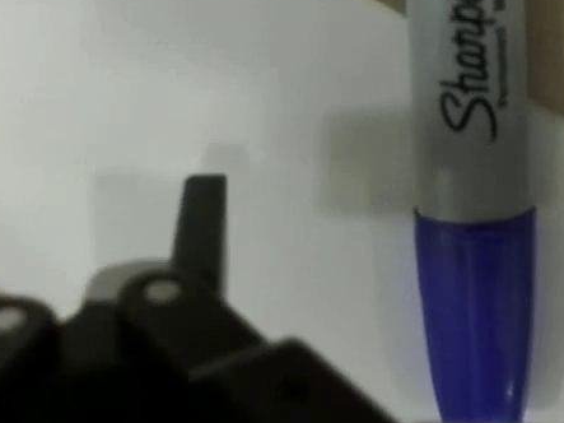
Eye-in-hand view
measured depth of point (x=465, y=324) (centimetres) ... 18.5
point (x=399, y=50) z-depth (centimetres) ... 17.8
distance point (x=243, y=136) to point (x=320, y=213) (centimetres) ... 2.2
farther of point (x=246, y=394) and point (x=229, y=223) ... point (x=229, y=223)
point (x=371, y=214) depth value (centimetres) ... 19.1
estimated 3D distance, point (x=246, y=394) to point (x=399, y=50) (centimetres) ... 10.0
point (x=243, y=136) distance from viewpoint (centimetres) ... 18.5
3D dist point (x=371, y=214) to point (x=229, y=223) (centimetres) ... 2.9
